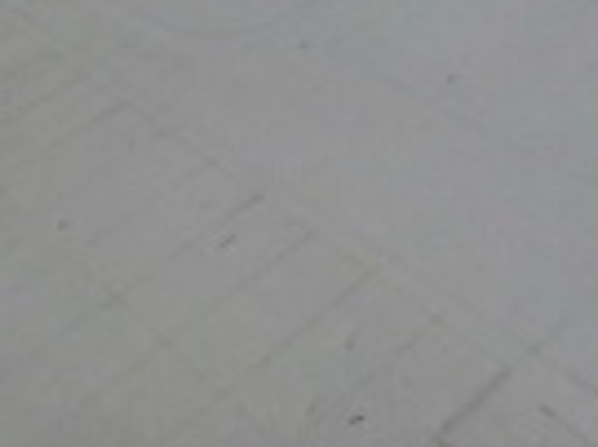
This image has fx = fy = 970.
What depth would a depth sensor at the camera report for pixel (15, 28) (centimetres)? 31.3 cm
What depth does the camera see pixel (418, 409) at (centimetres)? 20.7 cm
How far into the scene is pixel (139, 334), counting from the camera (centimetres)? 22.2 cm
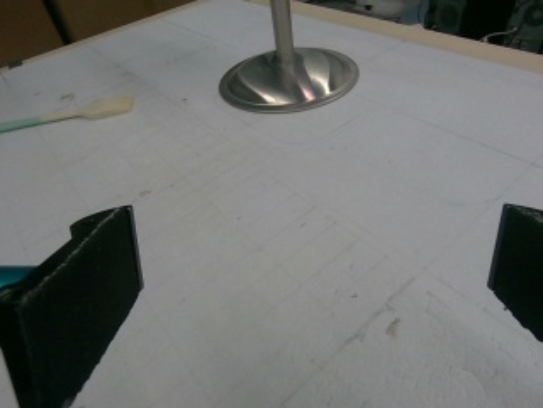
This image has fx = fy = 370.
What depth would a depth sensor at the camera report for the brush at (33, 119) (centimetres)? 39.4 cm
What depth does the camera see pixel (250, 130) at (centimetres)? 32.7 cm
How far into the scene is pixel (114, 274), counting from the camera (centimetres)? 8.1 cm
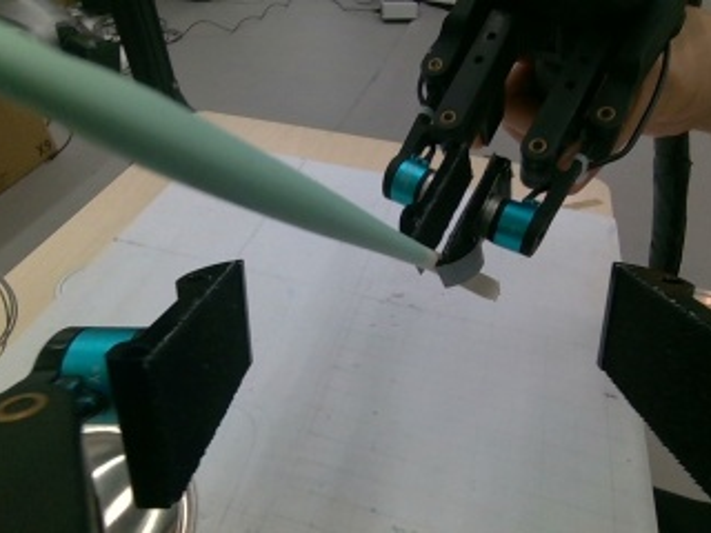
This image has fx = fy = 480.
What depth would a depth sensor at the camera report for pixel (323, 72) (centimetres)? 220.7 cm
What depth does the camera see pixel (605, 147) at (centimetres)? 14.5 cm
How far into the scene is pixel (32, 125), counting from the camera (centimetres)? 163.2 cm
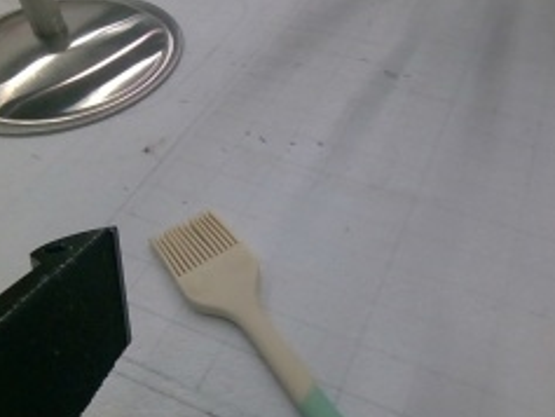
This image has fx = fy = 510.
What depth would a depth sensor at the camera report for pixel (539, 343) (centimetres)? 18.4 cm
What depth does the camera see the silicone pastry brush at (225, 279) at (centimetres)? 20.8 cm
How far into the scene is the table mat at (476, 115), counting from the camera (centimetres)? 27.2 cm
